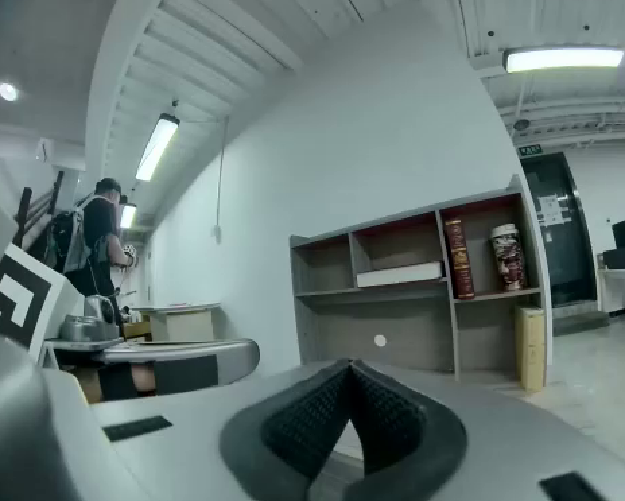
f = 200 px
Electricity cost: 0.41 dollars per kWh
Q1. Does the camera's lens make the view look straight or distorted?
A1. Distorted, like a wide-angle fisheye

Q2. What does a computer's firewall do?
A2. Blocks unwanted network traffic

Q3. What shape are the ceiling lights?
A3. Long and rectangular

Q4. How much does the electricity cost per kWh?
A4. The electricity costs 0.41 dollars per kWh.

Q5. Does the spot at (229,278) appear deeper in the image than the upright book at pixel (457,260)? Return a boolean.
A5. true

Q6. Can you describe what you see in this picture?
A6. Beyond black gripper fingers there is a grey shelf unit holding a few items against a white wall, with someone wearing a backpack on the left and a dark door on the right.

